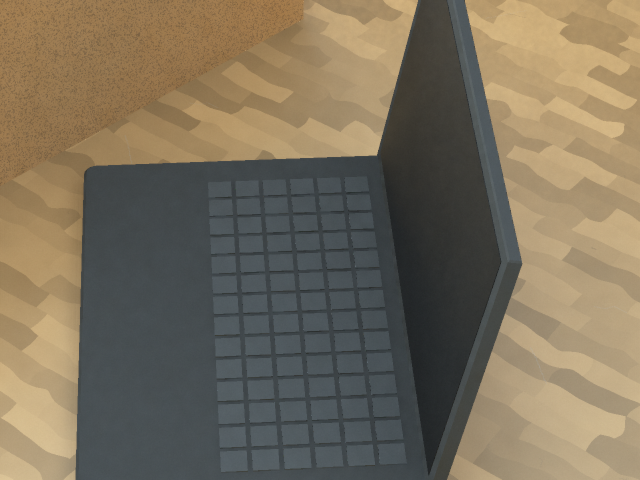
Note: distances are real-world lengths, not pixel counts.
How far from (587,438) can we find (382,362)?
136 mm

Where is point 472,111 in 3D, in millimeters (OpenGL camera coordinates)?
(88, 74, -1099)

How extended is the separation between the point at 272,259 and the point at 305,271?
0.080ft

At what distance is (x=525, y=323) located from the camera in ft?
4.09

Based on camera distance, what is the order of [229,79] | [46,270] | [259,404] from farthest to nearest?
[229,79] > [46,270] > [259,404]

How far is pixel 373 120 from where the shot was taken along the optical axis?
1.40m

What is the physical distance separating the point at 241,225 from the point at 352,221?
0.07 m

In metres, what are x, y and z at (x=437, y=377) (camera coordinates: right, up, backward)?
(0.069, -0.081, -1.124)

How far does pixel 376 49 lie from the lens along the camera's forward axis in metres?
1.46

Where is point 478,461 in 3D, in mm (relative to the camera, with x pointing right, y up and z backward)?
(96, -134, -1160)

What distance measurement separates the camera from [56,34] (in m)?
1.30

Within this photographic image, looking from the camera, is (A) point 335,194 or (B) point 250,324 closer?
(B) point 250,324

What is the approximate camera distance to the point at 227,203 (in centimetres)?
131.1

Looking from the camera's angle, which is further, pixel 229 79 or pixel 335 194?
pixel 229 79

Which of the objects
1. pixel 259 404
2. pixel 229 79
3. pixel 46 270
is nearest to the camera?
pixel 259 404

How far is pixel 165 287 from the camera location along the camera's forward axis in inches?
49.25

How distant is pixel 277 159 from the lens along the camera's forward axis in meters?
1.35

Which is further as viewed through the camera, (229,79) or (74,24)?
(229,79)

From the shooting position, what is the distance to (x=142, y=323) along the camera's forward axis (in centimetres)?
122.6

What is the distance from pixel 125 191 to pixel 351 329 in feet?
0.67

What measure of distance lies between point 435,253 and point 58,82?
0.33m

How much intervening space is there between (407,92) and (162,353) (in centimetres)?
24.1

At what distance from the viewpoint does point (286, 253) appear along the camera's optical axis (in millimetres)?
1276
